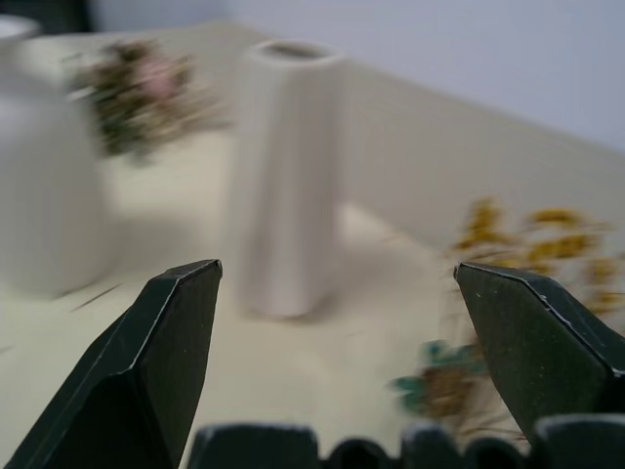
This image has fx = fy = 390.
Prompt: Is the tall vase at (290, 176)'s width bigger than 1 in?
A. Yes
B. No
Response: A

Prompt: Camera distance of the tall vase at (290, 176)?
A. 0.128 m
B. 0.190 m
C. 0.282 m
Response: B

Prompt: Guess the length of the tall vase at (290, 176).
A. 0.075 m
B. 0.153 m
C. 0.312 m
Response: B

